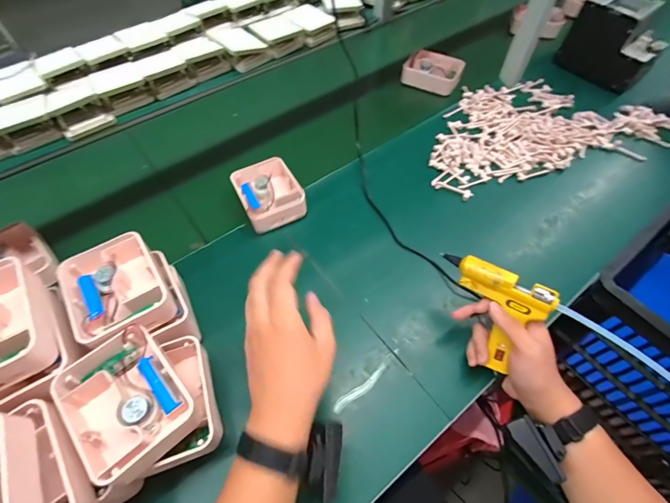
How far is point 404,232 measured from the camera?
0.623 m

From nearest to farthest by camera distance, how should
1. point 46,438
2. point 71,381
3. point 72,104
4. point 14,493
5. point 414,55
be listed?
point 14,493 → point 46,438 → point 71,381 → point 72,104 → point 414,55

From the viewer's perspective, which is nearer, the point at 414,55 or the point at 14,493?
the point at 14,493

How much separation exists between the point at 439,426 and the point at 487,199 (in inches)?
15.78

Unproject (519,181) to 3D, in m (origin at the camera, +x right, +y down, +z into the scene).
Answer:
(0.354, -0.134, 0.686)

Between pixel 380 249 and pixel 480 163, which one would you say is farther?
pixel 480 163

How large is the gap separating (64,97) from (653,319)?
1110 millimetres

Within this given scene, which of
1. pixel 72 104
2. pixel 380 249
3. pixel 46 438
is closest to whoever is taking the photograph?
pixel 46 438

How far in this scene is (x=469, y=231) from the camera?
2.069 ft

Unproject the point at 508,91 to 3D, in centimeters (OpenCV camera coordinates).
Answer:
(39.9, -37.0, 82.3)

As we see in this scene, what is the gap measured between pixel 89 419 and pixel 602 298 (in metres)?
0.654

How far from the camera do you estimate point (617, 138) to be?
2.455ft

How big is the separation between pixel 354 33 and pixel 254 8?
0.307 meters

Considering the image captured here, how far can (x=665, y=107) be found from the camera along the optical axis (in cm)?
79.9

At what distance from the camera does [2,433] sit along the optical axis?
293 millimetres

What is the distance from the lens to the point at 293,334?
0.356 metres

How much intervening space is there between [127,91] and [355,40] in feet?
2.009

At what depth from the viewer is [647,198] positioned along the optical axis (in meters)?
0.653

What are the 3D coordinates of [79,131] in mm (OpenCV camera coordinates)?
(-543, -256, 760)

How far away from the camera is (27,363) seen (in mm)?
344

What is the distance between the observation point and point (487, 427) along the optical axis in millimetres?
639

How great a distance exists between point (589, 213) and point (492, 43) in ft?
2.260

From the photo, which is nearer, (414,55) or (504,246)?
(504,246)
